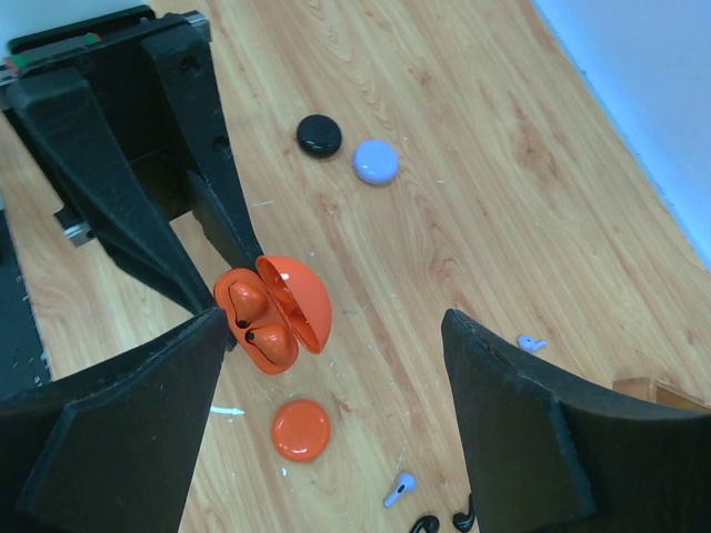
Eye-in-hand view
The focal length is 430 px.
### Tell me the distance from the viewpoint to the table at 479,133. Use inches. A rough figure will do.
21in

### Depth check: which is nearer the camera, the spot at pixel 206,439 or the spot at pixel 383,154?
the spot at pixel 206,439

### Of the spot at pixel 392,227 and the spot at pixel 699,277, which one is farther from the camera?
the spot at pixel 699,277

